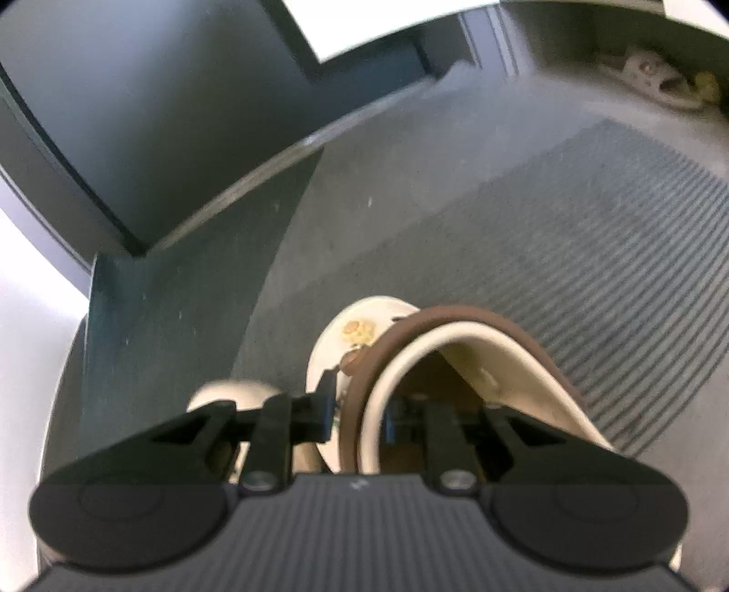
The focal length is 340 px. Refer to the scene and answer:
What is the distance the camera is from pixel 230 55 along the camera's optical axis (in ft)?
1.782

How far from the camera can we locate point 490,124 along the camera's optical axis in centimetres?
41.6

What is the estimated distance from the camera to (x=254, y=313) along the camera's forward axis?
36.0cm

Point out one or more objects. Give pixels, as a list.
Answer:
- cream clog (456,364)

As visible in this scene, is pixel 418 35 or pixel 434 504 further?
pixel 418 35

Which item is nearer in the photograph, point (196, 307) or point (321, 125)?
point (196, 307)

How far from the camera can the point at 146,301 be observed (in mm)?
525

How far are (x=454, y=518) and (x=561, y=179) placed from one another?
354 millimetres

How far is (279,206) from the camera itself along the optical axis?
50.3cm

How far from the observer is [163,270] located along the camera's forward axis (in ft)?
1.866

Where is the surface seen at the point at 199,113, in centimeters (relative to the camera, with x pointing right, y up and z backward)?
(-37.7, 41.6, -60.6)

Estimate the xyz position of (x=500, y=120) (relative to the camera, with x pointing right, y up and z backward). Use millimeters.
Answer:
(192, 257, -411)

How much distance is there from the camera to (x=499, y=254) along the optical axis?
27.4 centimetres

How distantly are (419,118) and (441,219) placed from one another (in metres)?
0.283

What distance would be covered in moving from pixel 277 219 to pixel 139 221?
0.513 meters

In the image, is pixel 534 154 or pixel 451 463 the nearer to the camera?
pixel 451 463

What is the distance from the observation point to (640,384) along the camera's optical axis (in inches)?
6.33

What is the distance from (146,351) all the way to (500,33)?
86.6 centimetres
